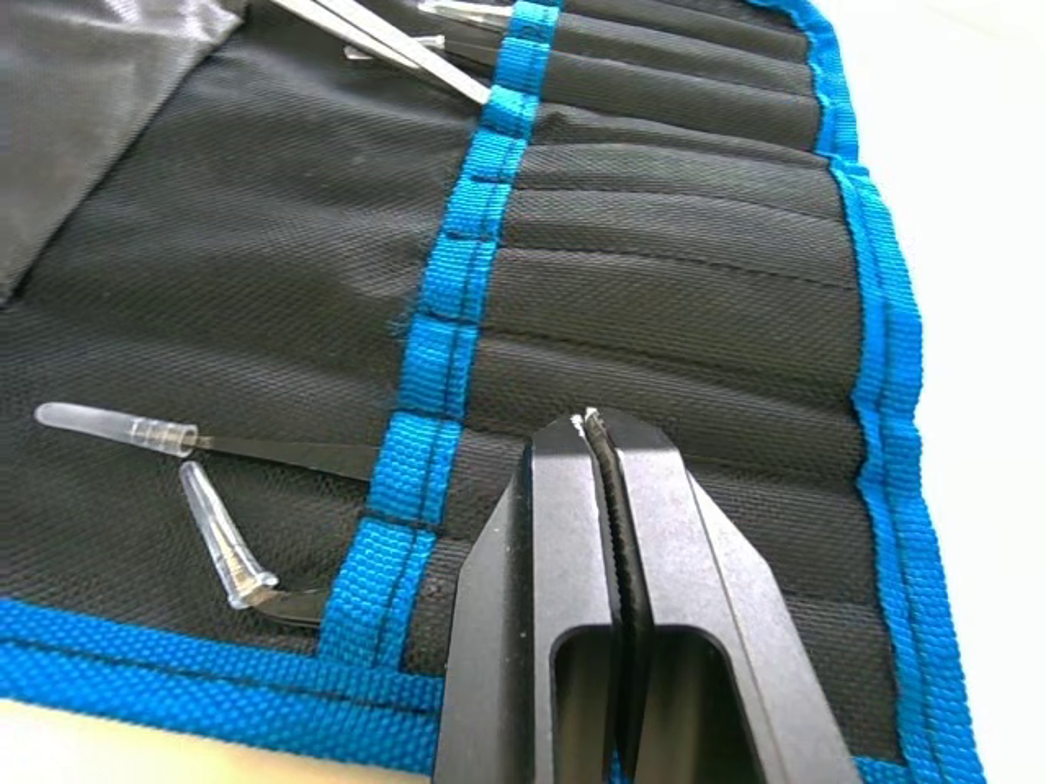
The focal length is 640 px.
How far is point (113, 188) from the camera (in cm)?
13.1
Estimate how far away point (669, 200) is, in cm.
13.3
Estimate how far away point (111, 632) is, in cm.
8.9
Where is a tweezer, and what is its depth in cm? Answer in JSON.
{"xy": [175, 440], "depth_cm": 10.5}
